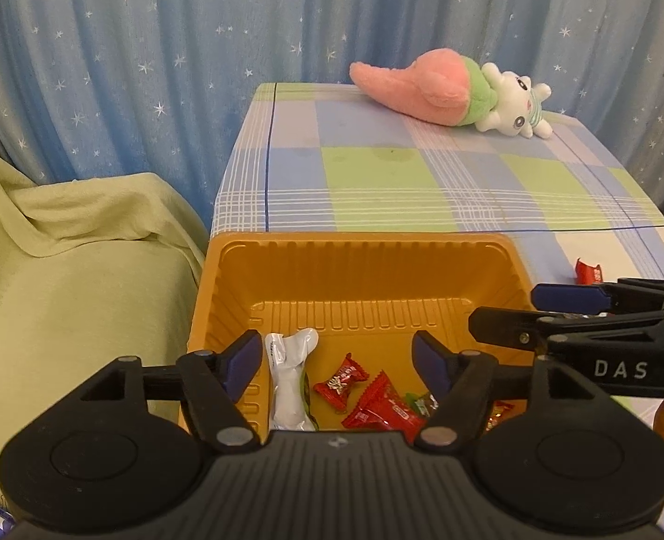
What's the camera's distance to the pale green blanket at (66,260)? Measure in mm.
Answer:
740 mm
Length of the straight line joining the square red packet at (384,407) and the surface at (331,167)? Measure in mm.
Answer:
323 mm
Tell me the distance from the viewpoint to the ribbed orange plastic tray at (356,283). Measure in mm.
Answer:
311 mm
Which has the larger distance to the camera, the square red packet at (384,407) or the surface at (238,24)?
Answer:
The surface at (238,24)
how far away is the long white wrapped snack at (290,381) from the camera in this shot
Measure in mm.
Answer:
247 mm
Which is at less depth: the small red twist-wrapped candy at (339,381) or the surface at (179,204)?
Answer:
The small red twist-wrapped candy at (339,381)
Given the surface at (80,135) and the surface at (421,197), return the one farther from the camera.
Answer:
The surface at (80,135)
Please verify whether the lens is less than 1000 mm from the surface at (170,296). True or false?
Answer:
True
